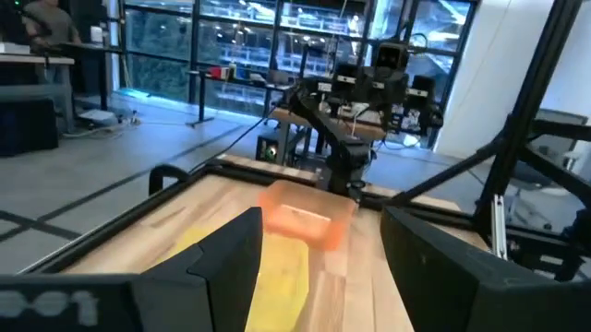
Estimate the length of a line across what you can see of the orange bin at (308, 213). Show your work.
Actual span ≈ 19.6 cm
Opposite edges: (258, 201), (347, 227)
Apparent span = √((347 - 258)² + (227 - 201)²) = 93 px
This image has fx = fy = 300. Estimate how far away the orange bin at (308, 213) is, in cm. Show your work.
Distance from the camera = focal length × actual span / apparent span = 300 × 19.6 / 93 = 63.2 cm
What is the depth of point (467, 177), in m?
4.067
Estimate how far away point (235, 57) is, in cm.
483.2
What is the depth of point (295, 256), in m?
0.470
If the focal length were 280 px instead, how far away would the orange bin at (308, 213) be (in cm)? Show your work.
Distance from the camera = focal length × actual span / apparent span = 280 × 19.6 / 93 = 59.0 cm
